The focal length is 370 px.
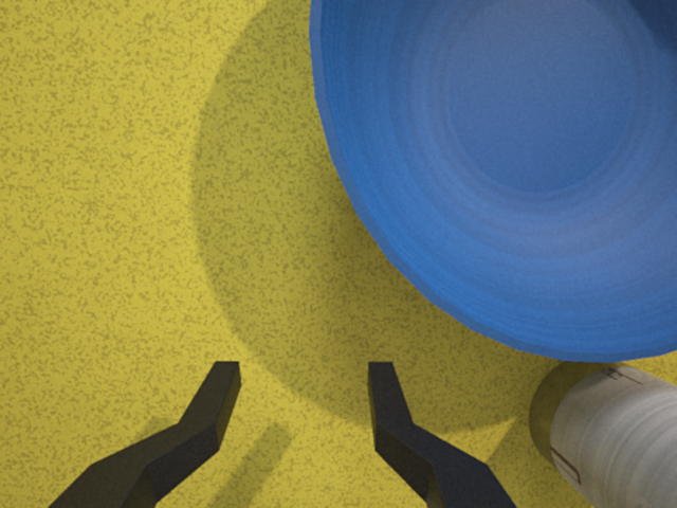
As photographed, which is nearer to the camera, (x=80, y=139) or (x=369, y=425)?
(x=80, y=139)

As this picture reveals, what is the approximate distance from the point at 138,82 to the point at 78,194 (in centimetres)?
4.8

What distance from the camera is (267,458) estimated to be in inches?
6.32

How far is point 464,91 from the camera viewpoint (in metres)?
0.149

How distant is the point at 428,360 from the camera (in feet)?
0.537

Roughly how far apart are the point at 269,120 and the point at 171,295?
3.13 inches

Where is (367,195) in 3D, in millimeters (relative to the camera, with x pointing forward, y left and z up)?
(115, -9, 18)

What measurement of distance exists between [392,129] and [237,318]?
0.315 ft

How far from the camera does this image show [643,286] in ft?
0.464

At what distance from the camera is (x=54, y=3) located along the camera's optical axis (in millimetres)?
134

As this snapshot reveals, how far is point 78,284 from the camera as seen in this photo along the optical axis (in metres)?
0.145

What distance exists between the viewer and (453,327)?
163mm

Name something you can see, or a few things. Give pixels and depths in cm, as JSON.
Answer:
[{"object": "bowl", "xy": [514, 161], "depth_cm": 15.4}]

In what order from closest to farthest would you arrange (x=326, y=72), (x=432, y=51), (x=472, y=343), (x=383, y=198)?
(x=326, y=72) < (x=383, y=198) < (x=432, y=51) < (x=472, y=343)

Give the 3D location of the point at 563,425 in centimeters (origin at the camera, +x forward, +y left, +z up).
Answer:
(15.1, -9.1, -6.9)

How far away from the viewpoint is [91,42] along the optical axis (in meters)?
0.136

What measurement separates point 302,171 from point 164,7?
0.077m

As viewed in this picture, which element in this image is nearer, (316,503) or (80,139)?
(80,139)
